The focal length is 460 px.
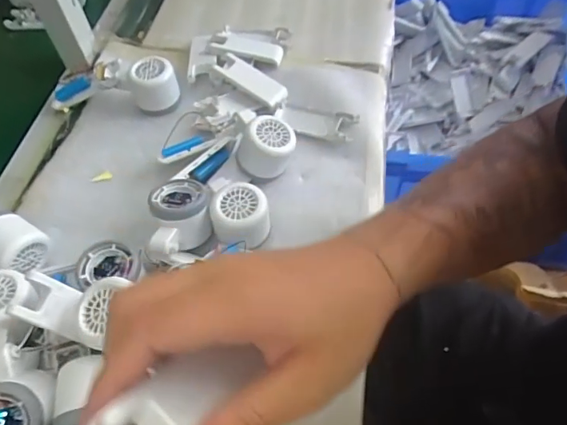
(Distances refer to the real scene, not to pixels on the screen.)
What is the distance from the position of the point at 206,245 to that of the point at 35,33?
1.680ft

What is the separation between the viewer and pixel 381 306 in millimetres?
234

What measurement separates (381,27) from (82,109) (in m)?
0.460

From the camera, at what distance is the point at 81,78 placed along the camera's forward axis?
620mm

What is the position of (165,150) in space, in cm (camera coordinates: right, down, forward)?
(-13.6, -7.1, 53.4)

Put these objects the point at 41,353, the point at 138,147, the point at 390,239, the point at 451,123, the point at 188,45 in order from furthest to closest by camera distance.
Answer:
the point at 451,123, the point at 188,45, the point at 138,147, the point at 41,353, the point at 390,239

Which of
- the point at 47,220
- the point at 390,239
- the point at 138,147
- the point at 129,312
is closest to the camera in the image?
the point at 129,312

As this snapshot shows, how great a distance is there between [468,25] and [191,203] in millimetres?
761

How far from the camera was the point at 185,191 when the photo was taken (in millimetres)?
474

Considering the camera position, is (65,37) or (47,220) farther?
(65,37)

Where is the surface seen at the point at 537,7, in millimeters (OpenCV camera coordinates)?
(503, -406, 918)

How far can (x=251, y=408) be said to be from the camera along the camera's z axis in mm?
199

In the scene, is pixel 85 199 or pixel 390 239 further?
pixel 85 199

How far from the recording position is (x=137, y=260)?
433mm

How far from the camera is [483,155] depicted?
0.335 metres

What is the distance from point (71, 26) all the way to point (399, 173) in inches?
18.96

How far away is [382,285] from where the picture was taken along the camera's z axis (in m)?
0.237

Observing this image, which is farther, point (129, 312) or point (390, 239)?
point (390, 239)

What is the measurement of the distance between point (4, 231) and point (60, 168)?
11.8 cm

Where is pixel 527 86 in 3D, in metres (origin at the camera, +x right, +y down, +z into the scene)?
(0.452, -0.233, 0.859)

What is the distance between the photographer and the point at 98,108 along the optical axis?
1.988 ft

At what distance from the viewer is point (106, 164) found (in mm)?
564

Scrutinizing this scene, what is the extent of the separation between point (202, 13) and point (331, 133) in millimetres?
565
